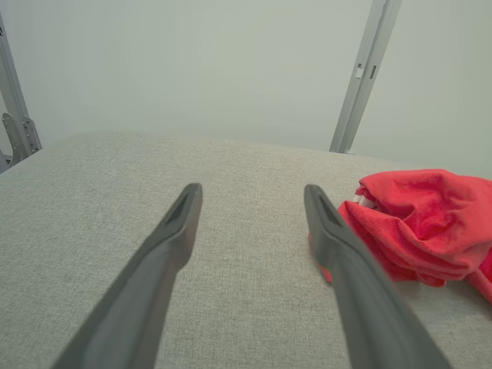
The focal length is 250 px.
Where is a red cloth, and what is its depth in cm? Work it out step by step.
Location: (443, 224)
Edges: (437, 286), (478, 178)
Span in the image = sqrt((478 - 437)**2 + (286 - 178)**2) = 116 px
Real span ~ 9.5 cm
Depth = focal length * real span / span in the image = 250 * 9.5 / 116 = 20.5 cm
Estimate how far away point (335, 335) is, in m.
0.192
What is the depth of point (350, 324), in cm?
6.5
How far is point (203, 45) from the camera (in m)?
0.664
